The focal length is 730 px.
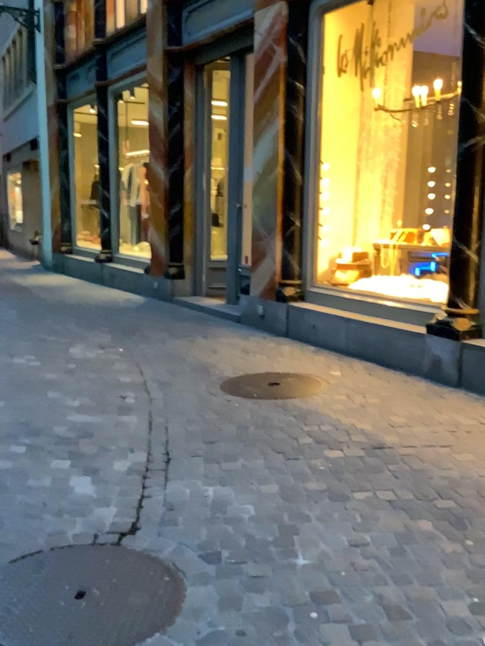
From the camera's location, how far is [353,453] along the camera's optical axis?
375 centimetres

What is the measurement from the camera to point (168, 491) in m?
3.31

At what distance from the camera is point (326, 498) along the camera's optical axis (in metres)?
3.22

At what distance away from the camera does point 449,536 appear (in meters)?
2.86

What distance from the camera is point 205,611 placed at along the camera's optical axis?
238 cm

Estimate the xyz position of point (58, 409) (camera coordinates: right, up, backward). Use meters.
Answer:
(-1.11, -0.52, -4.40)

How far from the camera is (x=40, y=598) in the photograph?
2445mm

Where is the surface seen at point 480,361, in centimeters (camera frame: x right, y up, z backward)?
(155, -25, -484)

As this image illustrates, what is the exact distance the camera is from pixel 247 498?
3.23 metres

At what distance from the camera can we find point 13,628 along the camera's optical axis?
2270 millimetres

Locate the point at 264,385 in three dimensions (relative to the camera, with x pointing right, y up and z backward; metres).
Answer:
(0.15, -0.42, -4.93)

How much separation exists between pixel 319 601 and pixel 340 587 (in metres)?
0.11

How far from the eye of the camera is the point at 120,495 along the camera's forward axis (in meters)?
3.26
